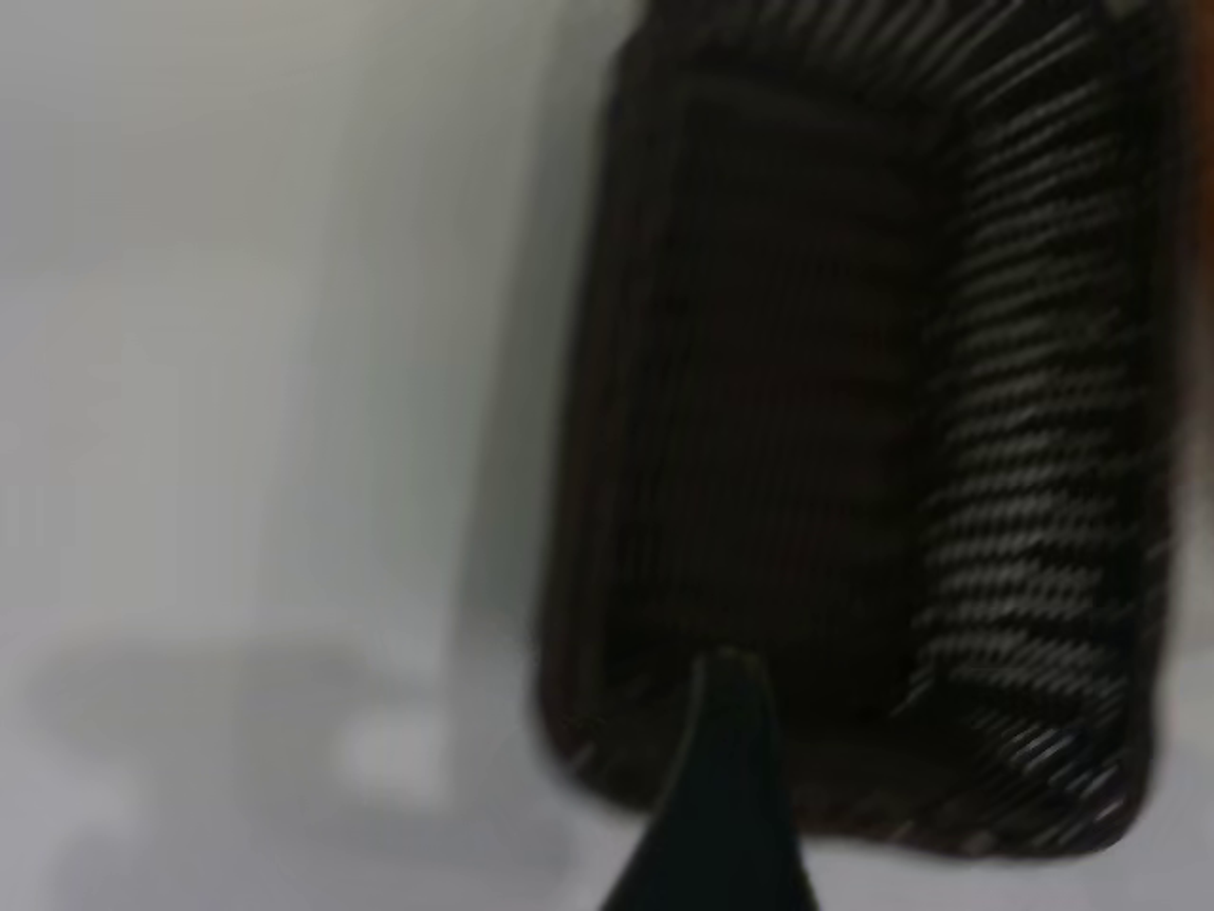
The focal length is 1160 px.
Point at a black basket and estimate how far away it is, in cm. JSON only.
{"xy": [856, 418], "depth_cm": 43.8}
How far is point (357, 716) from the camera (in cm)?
38.1
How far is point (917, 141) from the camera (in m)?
0.459
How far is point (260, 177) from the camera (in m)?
0.407
